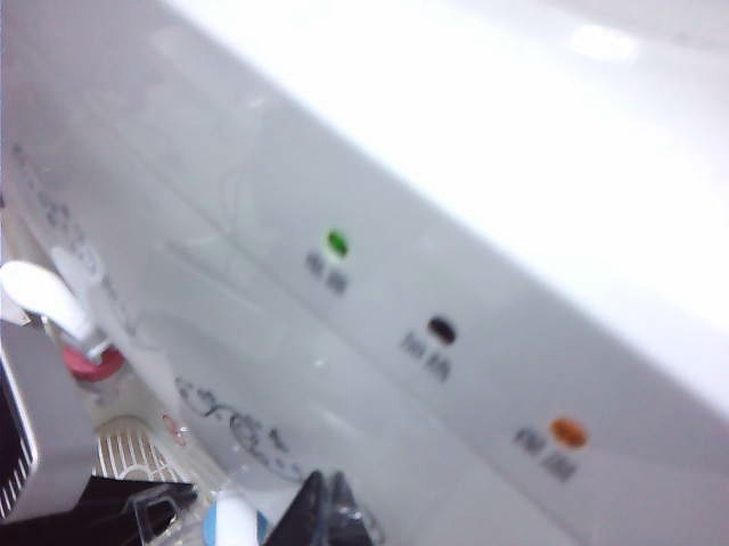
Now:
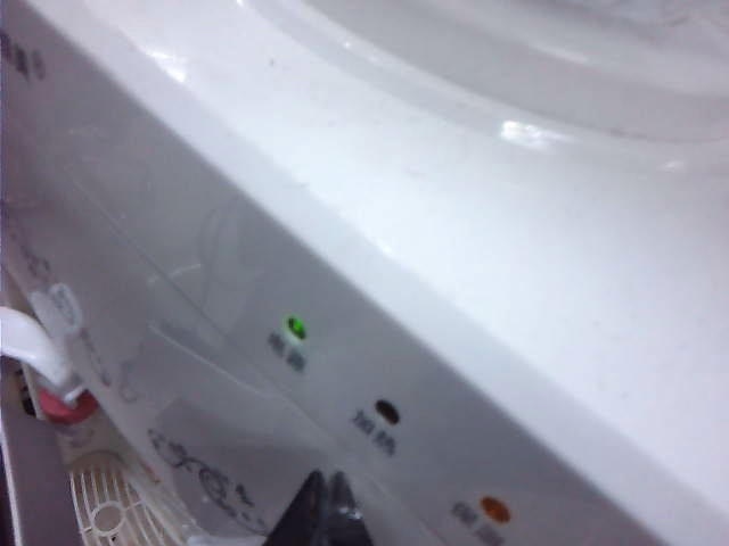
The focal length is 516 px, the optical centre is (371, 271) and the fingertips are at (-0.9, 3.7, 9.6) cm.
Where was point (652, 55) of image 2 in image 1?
out of view
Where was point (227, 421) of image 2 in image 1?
[258, 360]
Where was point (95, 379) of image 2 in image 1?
[119, 331]
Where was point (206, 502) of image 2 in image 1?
[237, 451]
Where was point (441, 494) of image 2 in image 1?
[502, 422]
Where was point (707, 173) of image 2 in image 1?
out of view
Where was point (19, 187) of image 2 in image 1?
[36, 126]
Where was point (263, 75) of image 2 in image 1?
out of view
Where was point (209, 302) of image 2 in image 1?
[239, 228]
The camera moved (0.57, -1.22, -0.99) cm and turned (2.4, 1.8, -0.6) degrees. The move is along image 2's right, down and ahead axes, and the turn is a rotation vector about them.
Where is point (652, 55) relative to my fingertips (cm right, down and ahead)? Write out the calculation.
In image 1: out of view, so can't triangulate
Estimated depth ≈ 13.8 cm
Right of the camera = (x - centre x) * depth / focal length = (652 - 371) * 13.8 / 516 = 7.5 cm
Down from the camera = (y - centre y) * depth / focal length = (55 - 271) * 13.8 / 516 = -5.8 cm
From the fingertips = (right, down, depth) - fingertips = (7.5, -5.8, 13.8) - (-0.9, 3.7, 9.6) = (8.4, -9.5, 4.2) cm
Is that point where the fingertips would close? no
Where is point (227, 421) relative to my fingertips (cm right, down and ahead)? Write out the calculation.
In image 1: (258, 360)
Lens distortion: small
Corrected for the turn = (258, 360) rotated by (-2.4, -1.8, 0.6) degrees = (239, 382)
Shift in y = 382 - 421 = -39 px
Pixels from centre = 382 - 271 = 111 px
Depth = (focal length * move down - pixels from centre * move ahead) / shift = (516 * (-1.22) - 111 * (-0.99)) / (-39) = (-629.52 - (-109.89)) / (-39) = -519.63 / (-39) = 13.3 cm
Right of the camera = (x - centre x) * depth / focal length = (227 - 371) * 13.3 / 516 = -3.7 cm
Down from the camera = (y - centre y) * depth / focal length = (421 - 271) * 13.3 / 516 = 3.9 cm
From the fingertips = (right, down, depth) - fingertips = (-3.7, 3.9, 13.3) - (-0.9, 3.7, 9.6) = (-2.8, 0.2, 3.7) cm
Is that point where the fingertips would close? no
